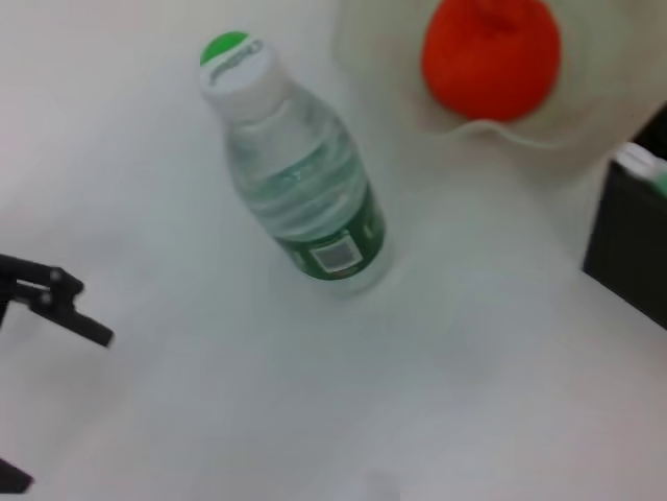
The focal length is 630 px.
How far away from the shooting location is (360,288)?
0.376 m

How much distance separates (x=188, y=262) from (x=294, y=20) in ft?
0.676

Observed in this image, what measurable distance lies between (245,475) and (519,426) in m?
0.149

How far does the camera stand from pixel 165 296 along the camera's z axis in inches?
16.06

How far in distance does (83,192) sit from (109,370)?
0.463ft

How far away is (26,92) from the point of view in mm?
524

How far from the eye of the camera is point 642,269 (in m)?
0.296

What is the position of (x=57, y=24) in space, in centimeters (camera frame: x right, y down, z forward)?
(-24.4, -19.6, 55.1)

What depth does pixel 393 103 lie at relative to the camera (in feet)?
1.403

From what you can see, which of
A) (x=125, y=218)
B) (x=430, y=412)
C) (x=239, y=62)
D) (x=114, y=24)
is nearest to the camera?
(x=239, y=62)

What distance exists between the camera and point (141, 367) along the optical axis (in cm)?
39.1

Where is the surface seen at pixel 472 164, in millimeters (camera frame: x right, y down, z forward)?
(82, -54, 393)

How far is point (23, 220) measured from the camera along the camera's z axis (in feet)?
1.527

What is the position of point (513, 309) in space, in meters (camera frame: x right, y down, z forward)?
(0.095, 0.032, 0.349)

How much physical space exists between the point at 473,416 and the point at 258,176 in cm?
16.8

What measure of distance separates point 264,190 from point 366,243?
0.239 ft

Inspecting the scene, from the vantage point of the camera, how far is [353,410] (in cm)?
34.7

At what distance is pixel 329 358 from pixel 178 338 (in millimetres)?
99

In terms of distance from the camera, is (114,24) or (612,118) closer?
(612,118)

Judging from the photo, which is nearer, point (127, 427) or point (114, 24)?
point (127, 427)

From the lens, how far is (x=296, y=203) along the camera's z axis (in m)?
0.286

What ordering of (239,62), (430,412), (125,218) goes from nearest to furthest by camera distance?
(239,62)
(430,412)
(125,218)

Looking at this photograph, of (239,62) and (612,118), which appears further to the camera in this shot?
(612,118)
